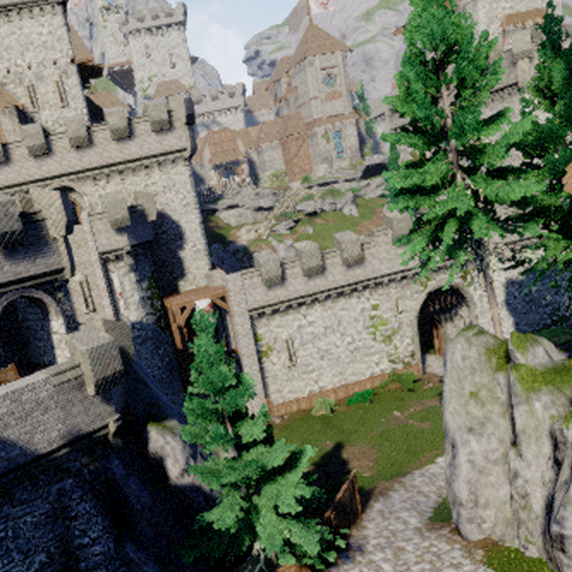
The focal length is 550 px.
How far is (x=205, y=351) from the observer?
58.9 ft

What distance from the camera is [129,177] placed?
135 feet

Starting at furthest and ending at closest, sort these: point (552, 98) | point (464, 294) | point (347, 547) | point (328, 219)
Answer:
point (328, 219) > point (464, 294) > point (552, 98) > point (347, 547)

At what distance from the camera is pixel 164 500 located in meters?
20.9

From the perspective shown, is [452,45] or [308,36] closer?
[452,45]

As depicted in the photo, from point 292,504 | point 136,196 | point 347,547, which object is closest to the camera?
point 292,504

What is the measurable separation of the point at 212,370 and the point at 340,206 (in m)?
61.0

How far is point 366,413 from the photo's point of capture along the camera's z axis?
38565mm

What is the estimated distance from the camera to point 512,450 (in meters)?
18.9

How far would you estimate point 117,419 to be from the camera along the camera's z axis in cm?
1963

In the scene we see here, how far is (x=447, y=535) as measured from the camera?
66.3ft

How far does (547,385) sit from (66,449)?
1613 centimetres

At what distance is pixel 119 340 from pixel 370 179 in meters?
63.9

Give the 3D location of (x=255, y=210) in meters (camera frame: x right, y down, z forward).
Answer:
(-4.84, -10.11, 78.40)

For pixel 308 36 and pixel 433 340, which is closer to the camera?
pixel 433 340

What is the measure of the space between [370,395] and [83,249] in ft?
74.8

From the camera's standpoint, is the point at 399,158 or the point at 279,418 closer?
the point at 279,418

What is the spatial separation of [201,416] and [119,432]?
5108 millimetres

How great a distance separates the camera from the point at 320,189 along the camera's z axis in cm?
8353

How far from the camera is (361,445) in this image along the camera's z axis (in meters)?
33.6

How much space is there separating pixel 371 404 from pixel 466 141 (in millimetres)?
23702

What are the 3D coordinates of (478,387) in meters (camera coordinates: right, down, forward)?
(6.50, 3.66, 20.53)

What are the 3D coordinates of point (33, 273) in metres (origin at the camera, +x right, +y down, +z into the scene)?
(-10.60, -0.57, 21.81)
